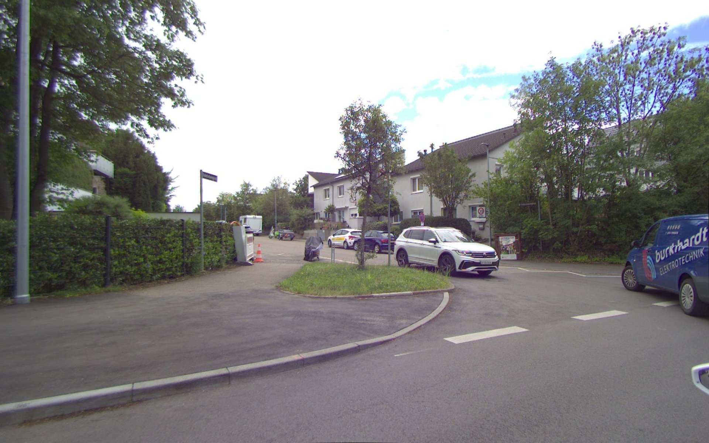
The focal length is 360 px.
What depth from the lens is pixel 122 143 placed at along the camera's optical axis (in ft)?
113

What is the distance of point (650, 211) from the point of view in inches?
669

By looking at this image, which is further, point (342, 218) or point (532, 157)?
point (342, 218)

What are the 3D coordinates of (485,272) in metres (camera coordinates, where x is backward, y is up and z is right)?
(-12.91, -1.64, 4.54)

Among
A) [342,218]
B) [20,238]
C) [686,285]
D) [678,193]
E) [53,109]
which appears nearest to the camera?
[20,238]

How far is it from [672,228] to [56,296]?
12225 mm

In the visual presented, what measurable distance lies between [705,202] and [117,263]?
80.9 ft

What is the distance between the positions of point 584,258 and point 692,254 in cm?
1205

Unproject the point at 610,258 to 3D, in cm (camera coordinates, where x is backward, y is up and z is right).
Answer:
(-1731, -160, 1205)

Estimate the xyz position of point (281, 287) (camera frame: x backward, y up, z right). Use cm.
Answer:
(-823, -137, -171)

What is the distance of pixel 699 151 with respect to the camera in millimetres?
16032

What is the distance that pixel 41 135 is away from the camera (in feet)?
39.0

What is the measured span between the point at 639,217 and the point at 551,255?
13.4ft

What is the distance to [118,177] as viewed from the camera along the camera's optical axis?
31.9 metres

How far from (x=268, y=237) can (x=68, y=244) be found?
101ft

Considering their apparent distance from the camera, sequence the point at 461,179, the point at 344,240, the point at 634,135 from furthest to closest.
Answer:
the point at 344,240, the point at 461,179, the point at 634,135

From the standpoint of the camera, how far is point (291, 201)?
4615 centimetres

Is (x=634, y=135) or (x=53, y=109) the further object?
(x=634, y=135)

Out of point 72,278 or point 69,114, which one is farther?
point 69,114

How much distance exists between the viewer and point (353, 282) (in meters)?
8.37

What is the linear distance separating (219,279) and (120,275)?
2.15m

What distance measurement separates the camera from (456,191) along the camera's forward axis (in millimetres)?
23986

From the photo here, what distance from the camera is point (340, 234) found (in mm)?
27090
